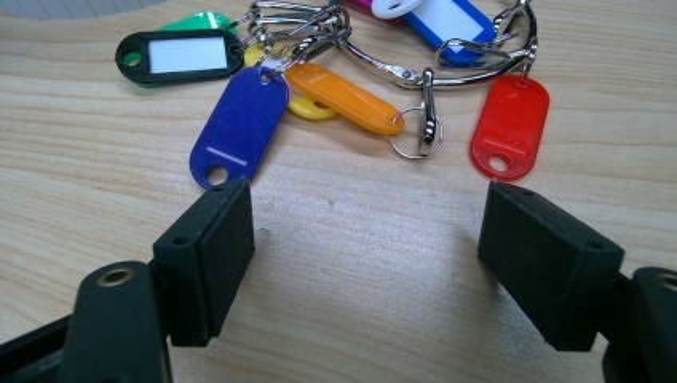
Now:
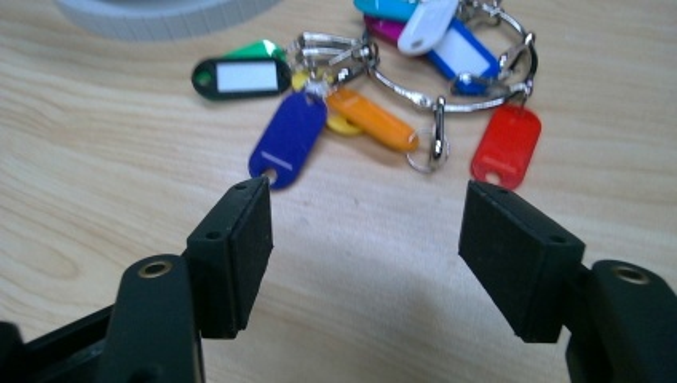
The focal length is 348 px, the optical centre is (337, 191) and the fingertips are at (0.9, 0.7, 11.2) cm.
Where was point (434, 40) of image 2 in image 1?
[415, 0]
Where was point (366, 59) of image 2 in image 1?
[334, 29]
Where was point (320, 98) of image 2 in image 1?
[280, 77]
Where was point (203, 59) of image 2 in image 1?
[131, 36]
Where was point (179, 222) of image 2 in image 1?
[100, 243]
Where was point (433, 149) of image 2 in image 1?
[423, 132]
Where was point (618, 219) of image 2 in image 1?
[651, 205]
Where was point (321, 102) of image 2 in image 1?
[282, 83]
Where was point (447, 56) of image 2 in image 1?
[431, 20]
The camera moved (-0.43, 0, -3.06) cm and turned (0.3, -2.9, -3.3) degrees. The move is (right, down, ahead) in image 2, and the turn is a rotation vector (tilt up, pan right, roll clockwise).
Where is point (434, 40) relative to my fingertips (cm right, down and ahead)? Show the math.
Same point in image 1: (415, 0)
Lens distortion: small
Corrected for the turn = (415, 0) rotated by (-0.3, 2.9, 3.3) degrees = (444, 5)
Parallax in y = 5 - 40 = -35 px
Pixels from centre = 5 - 191 = -186 px
Depth = (focal length × move down - pixels from centre × move ahead) / parallax = (348 × 0 - (-186) × (-3.06)) / (-35) = (0 - 569.16) / (-35) = -569.16 / (-35) = 16.3 cm
Right of the camera = (x - centre x) × depth / focal length = (434 - 337) × 16.3 / 348 = 4.5 cm
Down from the camera = (y - centre y) × depth / focal length = (40 - 191) × 16.3 / 348 = -7.1 cm
Offset = (right, down, depth) - fingertips = (4.5, -7.1, 16.3) - (0.9, 0.7, 11.2) = (3.6, -7.8, 5.1) cm
Would the fingertips close on that exact spot? no
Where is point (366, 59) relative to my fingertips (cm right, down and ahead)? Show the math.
Same point in image 1: (334, 29)
Lens distortion: small
Corrected for the turn = (334, 29) rotated by (-0.3, 2.9, 3.3) degrees = (361, 32)
Parallax in y = 32 - 59 = -27 px
Pixels from centre = 32 - 191 = -159 px
Depth = (focal length × move down - pixels from centre × move ahead) / parallax = (348 × 0 - (-159) × (-3.06)) / (-27) = (0 - 486.54) / (-27) = -486.54 / (-27) = 18.0 cm
Right of the camera = (x - centre x) × depth / focal length = (366 - 337) × 18.0 / 348 = 1.5 cm
Down from the camera = (y - centre y) × depth / focal length = (59 - 191) × 18.0 / 348 = -6.8 cm
Offset = (right, down, depth) - fingertips = (1.5, -6.8, 18.0) - (0.9, 0.7, 11.2) = (0.6, -7.5, 6.8) cm
Would the fingertips close on that exact spot? no
